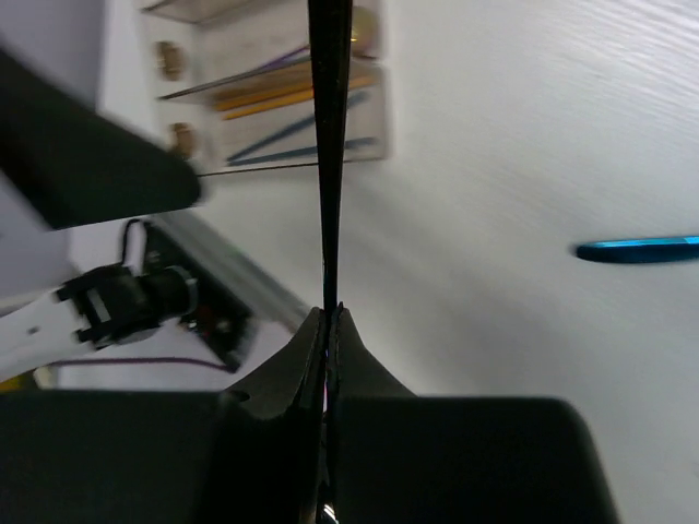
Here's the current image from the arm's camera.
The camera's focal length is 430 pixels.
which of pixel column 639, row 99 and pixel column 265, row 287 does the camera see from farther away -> pixel column 265, row 287
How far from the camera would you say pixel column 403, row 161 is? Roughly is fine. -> 36 cm
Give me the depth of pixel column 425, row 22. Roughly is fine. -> 32 cm
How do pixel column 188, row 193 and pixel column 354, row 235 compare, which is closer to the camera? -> pixel column 188, row 193
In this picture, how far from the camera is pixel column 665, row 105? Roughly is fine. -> 25 cm
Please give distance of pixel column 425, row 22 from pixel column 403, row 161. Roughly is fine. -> 10 cm
